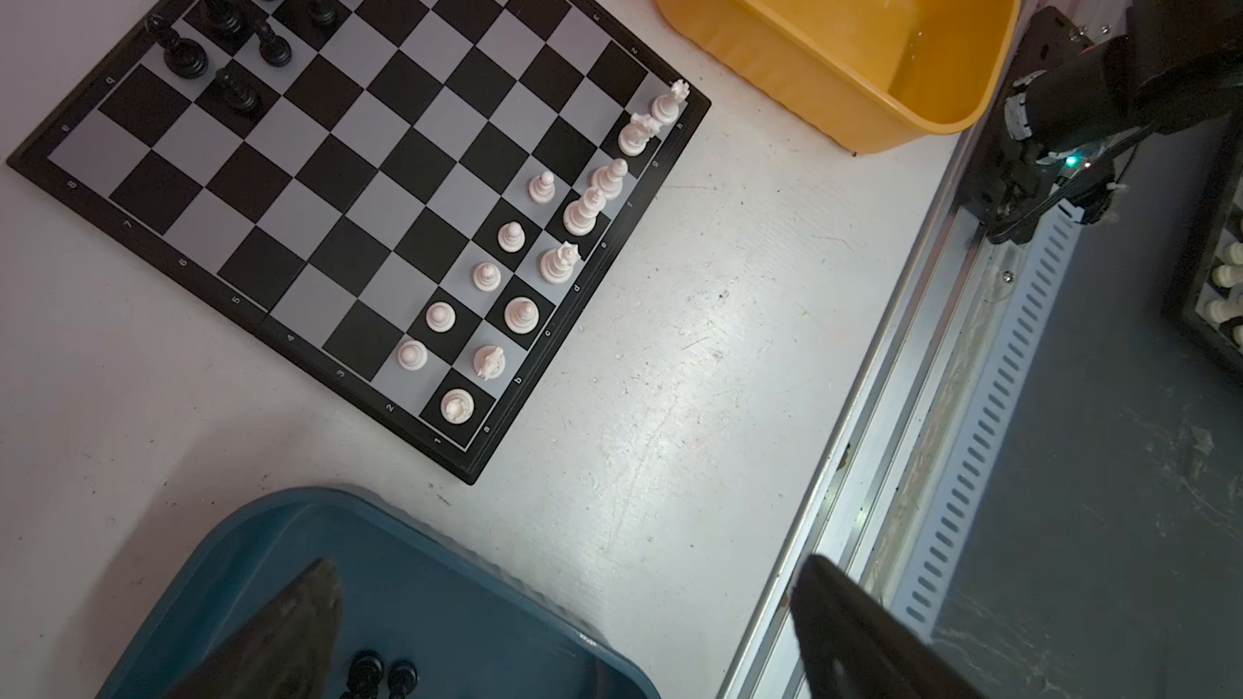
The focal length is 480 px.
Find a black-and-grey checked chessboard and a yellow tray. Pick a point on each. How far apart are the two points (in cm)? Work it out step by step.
Black-and-grey checked chessboard: at (325, 210), depth ≈ 27.0 cm
Yellow tray: at (871, 35), depth ≈ 37.7 cm
Gap in the image plane ≈ 40.7 cm
Depth gap = 37.7 - 27.0 = 10.7 cm
Distance = √(gap in the image plane² + depth gap²) = √(40.7² + 10.7²) = 42.1 cm
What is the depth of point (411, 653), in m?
0.271
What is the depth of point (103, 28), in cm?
27.0
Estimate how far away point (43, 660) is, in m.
0.240
